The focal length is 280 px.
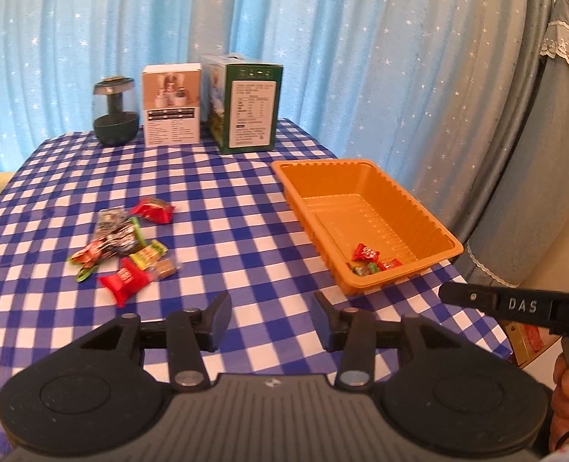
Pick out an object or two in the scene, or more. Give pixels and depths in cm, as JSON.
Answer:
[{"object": "clustered wrapped candies", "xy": [123, 247], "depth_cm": 32.6}, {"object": "light orange tray", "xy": [442, 236], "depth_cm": 38.2}]

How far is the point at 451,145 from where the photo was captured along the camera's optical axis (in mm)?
1038

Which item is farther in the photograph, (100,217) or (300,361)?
(100,217)

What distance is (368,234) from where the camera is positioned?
45.5 cm

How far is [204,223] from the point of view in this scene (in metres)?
0.41

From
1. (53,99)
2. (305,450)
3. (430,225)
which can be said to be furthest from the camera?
(53,99)

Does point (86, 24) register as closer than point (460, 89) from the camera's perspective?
Yes

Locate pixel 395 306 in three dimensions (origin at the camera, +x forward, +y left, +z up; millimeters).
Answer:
(344, -148, -99)

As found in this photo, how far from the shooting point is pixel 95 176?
464 mm

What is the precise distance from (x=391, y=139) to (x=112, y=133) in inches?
35.99

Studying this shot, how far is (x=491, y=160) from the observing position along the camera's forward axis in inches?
38.74

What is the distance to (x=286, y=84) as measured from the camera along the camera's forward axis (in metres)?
0.81

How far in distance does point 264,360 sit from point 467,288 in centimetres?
20.2

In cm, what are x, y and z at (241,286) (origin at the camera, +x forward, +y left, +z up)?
(33.8, 5.2, -6.8)

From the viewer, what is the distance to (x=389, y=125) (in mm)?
925

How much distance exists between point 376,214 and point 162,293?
0.38 metres

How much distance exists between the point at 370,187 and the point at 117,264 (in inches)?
17.77

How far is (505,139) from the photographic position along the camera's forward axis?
2.938 feet
